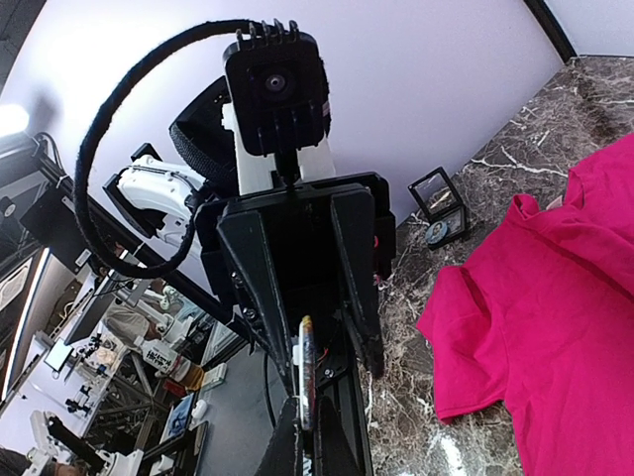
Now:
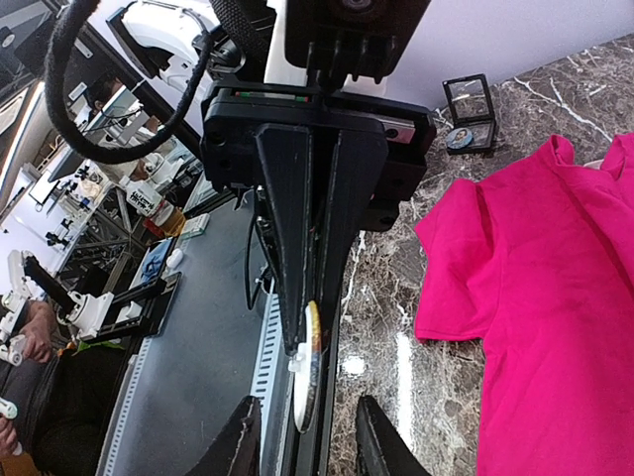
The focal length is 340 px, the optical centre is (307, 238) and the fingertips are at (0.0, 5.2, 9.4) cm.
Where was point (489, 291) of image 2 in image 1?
[497, 354]
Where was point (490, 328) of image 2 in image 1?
[508, 387]
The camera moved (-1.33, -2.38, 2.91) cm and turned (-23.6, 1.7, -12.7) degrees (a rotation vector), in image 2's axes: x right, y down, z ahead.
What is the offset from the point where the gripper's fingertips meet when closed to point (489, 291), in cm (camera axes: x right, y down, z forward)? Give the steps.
In image 1: (497, 354)
Lens distortion: too large to triangulate
Estimated depth ≈ 29.5 cm
Right of the camera ≈ 17.7 cm
Down from the camera ≈ 5.1 cm
Offset = (right, down, depth) - fingertips = (17.7, 5.1, 29.5) - (0.0, 5.2, 9.4) = (17.7, -0.1, 20.1) cm
Between the fingers? no
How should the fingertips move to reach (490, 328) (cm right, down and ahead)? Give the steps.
In image 1: (508, 387)
Lens distortion: too large to triangulate
Estimated depth ≈ 27.6 cm
Right of the camera ≈ 17.0 cm
Down from the camera ≈ 8.3 cm
Offset = (right, down, depth) - fingertips = (17.0, 8.3, 27.6) - (0.0, 5.2, 9.4) = (17.0, 3.1, 18.2) cm
Between the fingers? no
